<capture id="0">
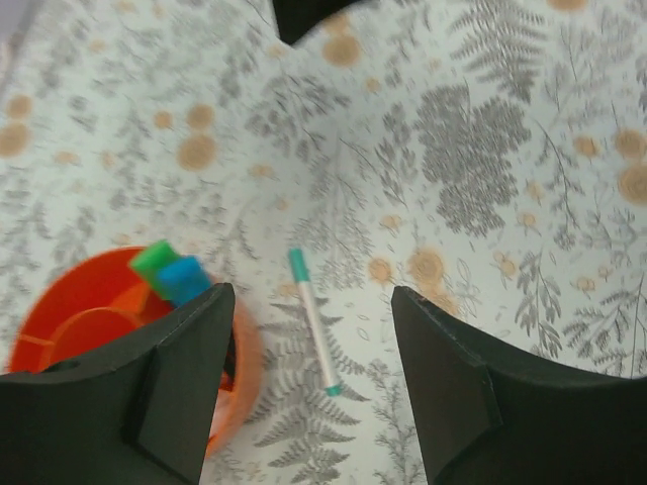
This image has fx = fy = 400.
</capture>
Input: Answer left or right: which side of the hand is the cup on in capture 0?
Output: left
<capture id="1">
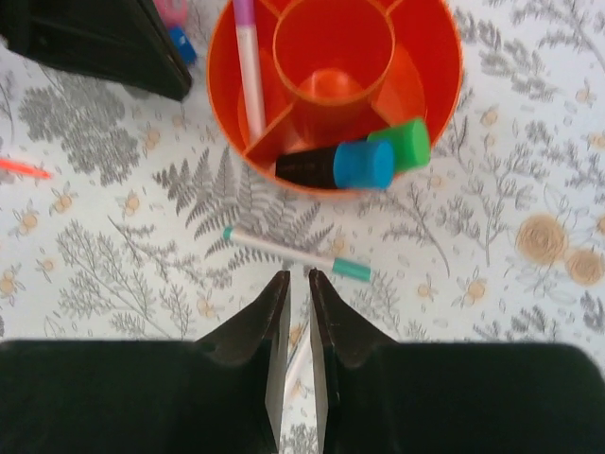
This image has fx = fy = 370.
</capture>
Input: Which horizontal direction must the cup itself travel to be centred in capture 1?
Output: left
